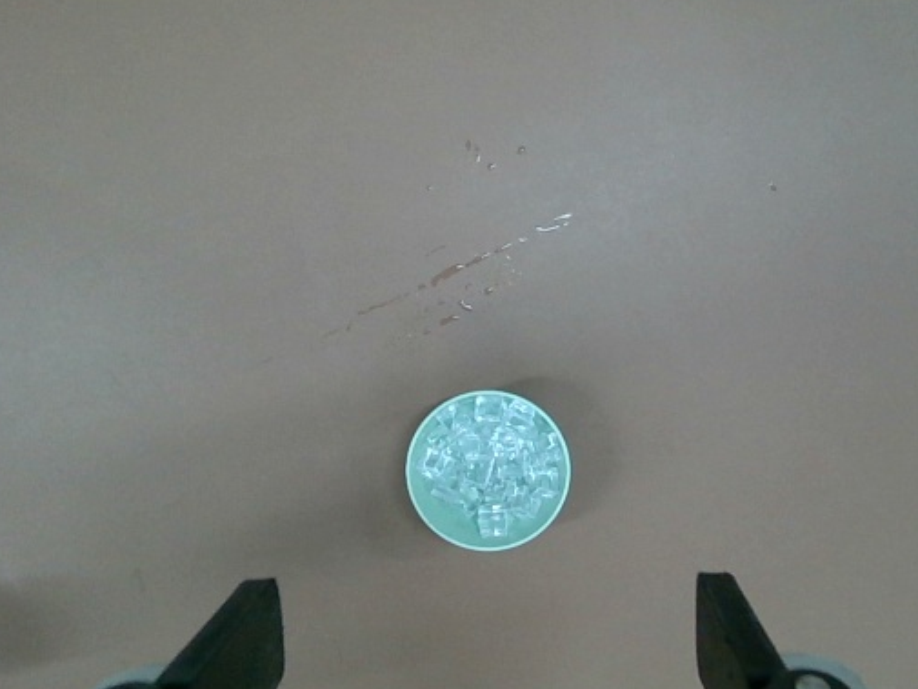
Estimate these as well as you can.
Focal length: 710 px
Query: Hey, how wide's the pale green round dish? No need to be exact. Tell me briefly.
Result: My estimate is 0.13 m.
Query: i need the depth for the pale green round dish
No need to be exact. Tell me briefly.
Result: About 0.59 m from the camera.
